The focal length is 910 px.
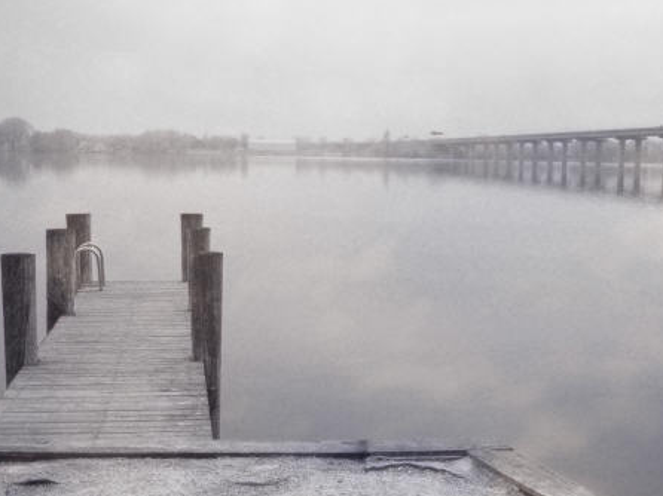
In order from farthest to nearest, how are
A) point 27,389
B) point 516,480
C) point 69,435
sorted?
point 27,389
point 69,435
point 516,480

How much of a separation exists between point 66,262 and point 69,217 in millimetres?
3858

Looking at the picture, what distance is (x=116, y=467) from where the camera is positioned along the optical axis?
19.0 feet

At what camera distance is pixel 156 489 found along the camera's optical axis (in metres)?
5.40

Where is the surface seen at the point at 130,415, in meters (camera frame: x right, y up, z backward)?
(-1.66, -1.38, -7.56)

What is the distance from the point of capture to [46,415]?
298 inches

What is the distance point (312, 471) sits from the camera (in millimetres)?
5723

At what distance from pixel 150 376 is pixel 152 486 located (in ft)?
11.6

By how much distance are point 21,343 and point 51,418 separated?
187 cm

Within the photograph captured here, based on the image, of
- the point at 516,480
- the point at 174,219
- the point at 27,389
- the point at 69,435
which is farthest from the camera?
the point at 174,219

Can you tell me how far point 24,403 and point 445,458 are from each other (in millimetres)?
3937

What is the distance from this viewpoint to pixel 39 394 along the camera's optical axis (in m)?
8.24

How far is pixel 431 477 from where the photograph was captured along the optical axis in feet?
18.6

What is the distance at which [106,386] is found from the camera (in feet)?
27.8

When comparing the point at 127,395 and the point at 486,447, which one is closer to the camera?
the point at 486,447

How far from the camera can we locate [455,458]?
5.95 m

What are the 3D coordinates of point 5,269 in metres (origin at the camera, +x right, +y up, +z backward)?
(-3.23, -0.22, -9.19)

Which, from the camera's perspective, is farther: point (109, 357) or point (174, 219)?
point (174, 219)

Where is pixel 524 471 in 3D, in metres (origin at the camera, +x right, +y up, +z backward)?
(1.17, -1.36, -5.48)

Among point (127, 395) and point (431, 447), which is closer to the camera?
point (431, 447)

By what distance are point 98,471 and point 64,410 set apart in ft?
6.99

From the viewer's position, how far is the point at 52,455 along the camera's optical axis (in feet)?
19.4

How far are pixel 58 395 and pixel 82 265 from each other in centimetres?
756
